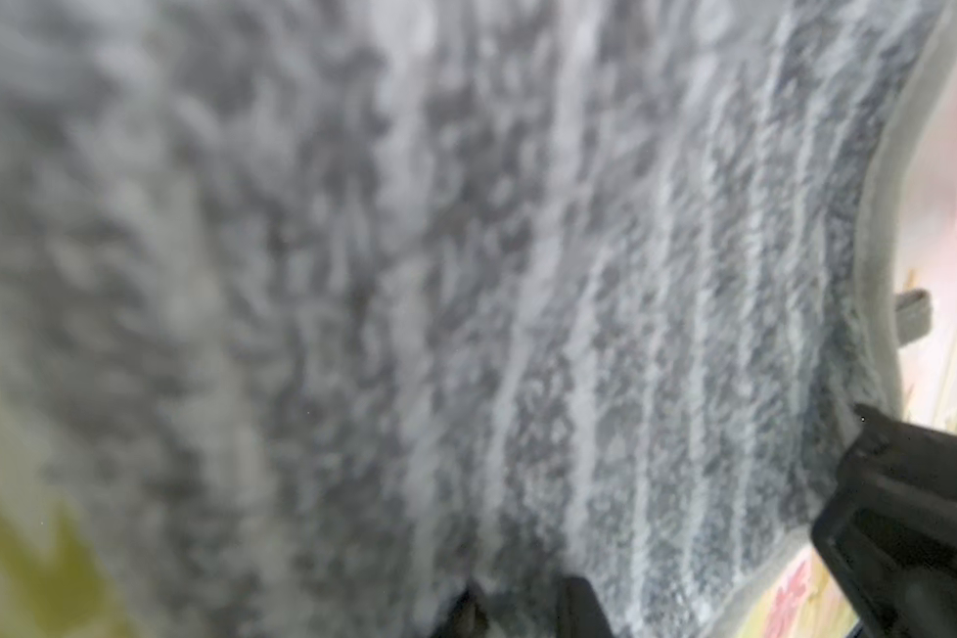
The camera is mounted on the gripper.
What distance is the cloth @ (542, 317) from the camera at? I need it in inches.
3.2 inches.
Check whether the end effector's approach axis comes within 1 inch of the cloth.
No.
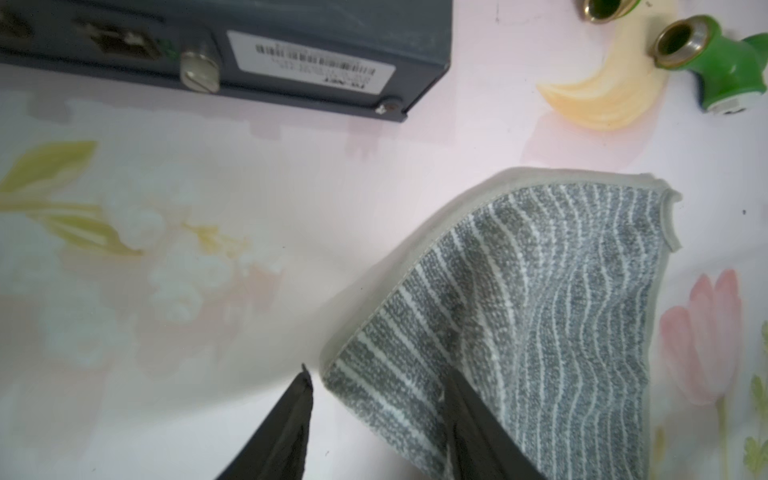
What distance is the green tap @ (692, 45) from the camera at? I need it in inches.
6.0 inches.
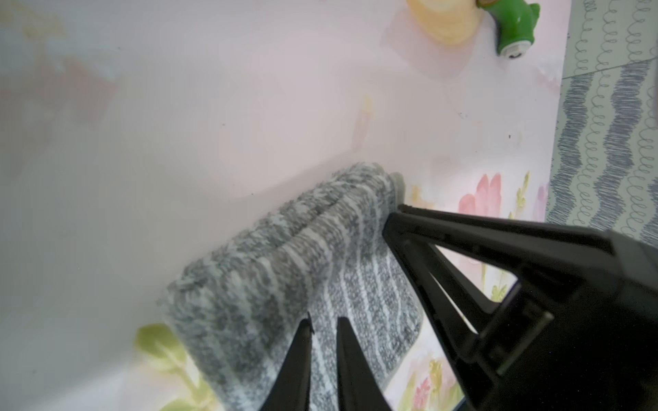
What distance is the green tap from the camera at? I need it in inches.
7.9 inches.
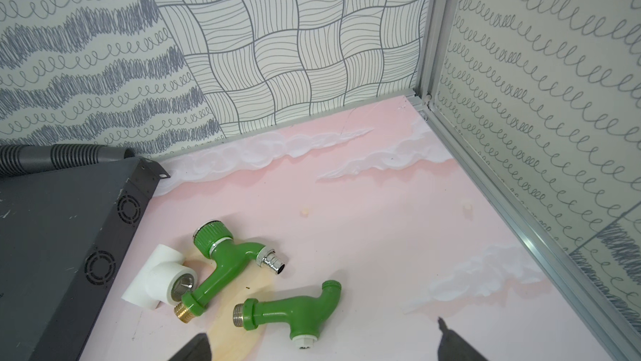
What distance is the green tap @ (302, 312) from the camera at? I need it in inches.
8.9 inches.
